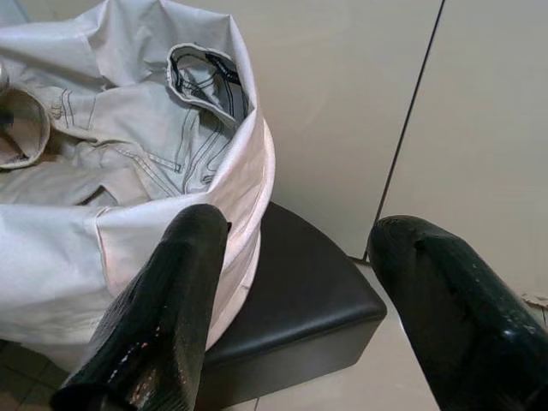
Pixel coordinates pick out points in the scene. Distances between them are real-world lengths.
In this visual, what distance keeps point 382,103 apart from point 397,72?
4.8 centimetres

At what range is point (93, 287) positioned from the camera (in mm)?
251

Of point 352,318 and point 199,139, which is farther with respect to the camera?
point 352,318

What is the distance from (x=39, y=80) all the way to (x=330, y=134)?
1.297ft

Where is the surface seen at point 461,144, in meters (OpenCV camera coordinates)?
(0.266, -0.083, 0.491)

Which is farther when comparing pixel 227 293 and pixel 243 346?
pixel 243 346

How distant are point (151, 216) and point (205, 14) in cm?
26.1

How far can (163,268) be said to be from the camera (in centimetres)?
6.8

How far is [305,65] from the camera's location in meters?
0.48

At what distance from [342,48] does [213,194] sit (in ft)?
1.02

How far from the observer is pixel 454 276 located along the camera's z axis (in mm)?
67

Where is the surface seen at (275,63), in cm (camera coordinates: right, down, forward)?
(0.3, -19.4, 48.5)

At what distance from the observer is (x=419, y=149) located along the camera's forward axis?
51.8 cm

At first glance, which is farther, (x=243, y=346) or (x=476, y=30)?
(x=243, y=346)

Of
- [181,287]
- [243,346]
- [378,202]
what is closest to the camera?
[181,287]

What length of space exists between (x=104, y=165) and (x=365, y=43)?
337mm

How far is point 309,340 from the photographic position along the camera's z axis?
49.1 centimetres

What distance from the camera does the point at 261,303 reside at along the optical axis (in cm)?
50.5

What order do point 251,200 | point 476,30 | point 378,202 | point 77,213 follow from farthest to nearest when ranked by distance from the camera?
point 378,202 > point 476,30 > point 251,200 > point 77,213

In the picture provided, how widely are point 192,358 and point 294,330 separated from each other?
0.44 meters

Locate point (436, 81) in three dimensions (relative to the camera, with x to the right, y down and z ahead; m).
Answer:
(0.207, -0.153, 0.440)

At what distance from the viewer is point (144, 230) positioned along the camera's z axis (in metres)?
0.24

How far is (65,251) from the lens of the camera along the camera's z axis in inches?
9.57
